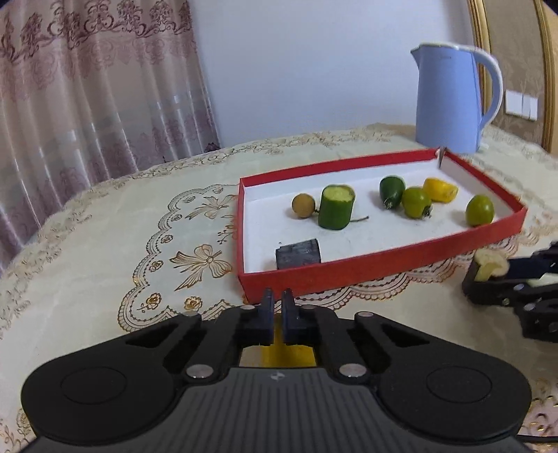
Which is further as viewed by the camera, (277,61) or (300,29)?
(277,61)

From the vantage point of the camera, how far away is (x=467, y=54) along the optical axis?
0.312m

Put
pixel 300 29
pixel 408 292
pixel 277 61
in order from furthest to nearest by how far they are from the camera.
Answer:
pixel 277 61 → pixel 300 29 → pixel 408 292

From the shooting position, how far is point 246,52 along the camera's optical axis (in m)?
1.009

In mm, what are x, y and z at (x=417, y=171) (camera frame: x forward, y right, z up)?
(348, 212, 90)

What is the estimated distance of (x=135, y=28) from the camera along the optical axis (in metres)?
0.716

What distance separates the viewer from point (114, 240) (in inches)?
12.72

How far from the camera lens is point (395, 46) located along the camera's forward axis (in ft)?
2.698

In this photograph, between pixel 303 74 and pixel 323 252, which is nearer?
pixel 323 252

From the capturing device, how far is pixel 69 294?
23.4cm

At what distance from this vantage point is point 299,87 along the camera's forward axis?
1.077m

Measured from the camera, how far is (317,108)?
3.671 feet

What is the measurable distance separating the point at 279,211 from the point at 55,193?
798mm

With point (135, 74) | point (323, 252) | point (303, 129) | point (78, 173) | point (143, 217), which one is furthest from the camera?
point (303, 129)

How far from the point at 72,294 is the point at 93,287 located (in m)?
0.035

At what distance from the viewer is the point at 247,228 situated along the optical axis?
291 millimetres

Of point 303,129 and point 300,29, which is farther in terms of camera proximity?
point 303,129

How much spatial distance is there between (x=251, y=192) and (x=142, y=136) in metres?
0.789

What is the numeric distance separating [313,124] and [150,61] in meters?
0.820

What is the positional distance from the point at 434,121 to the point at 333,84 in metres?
0.759

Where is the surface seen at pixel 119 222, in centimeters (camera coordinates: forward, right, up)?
(37.0, -25.7, 1.5)

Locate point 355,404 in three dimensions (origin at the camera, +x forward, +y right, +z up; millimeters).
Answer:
(46, 17, -38)

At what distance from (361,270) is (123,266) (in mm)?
259
